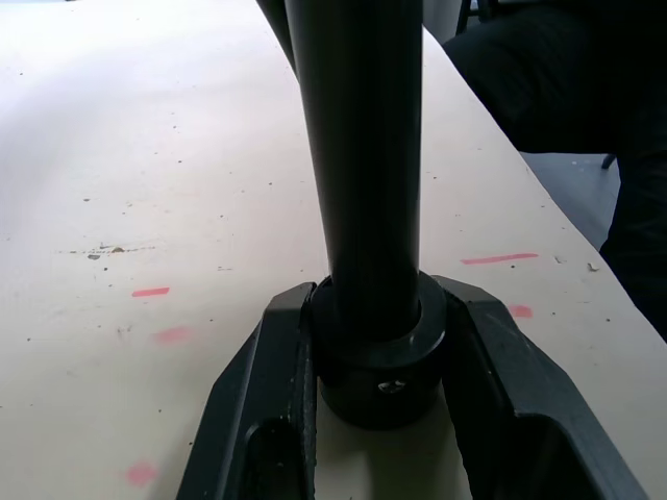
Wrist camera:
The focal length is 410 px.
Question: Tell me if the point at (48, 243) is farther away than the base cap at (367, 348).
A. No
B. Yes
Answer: B. Yes

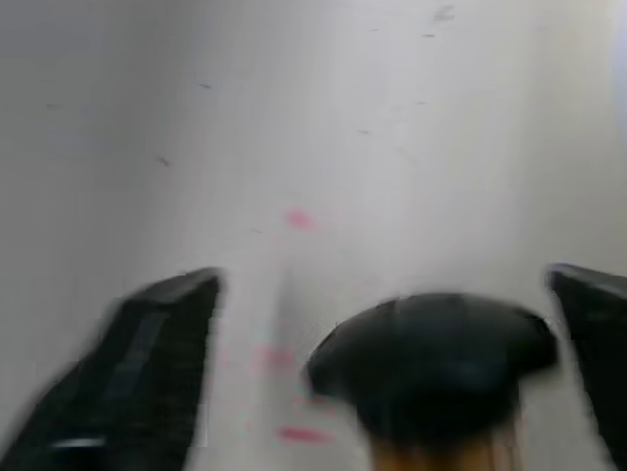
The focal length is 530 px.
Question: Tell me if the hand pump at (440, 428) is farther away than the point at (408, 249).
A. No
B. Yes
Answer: A. No

